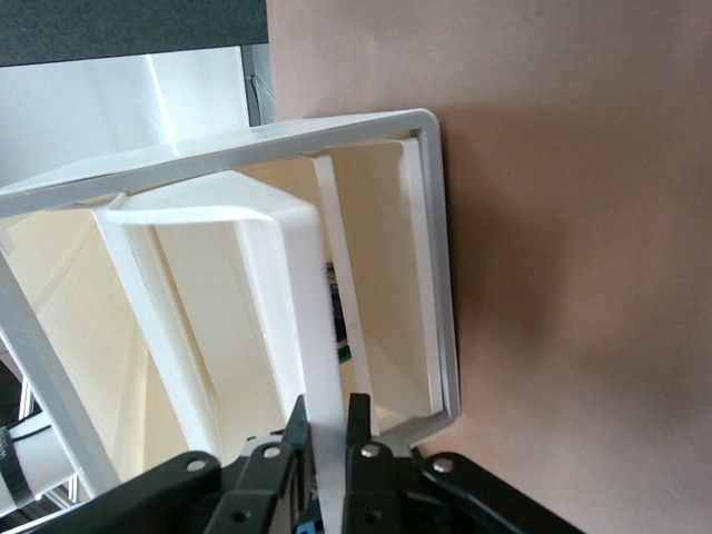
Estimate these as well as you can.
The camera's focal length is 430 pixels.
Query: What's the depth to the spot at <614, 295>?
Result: The z-distance from the camera to the spot at <614, 295> is 21.8 centimeters.
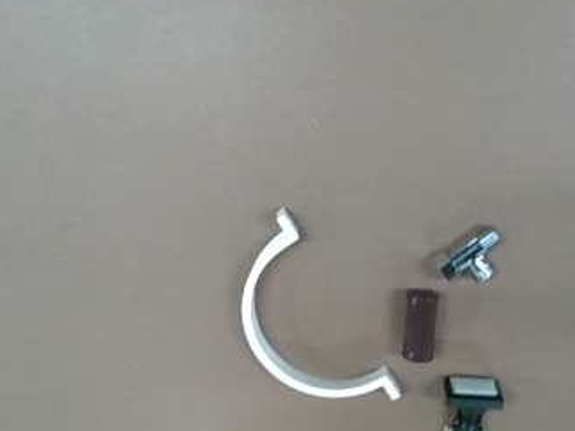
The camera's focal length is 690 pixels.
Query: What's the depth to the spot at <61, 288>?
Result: The z-distance from the camera to the spot at <61, 288> is 64.5 centimeters.
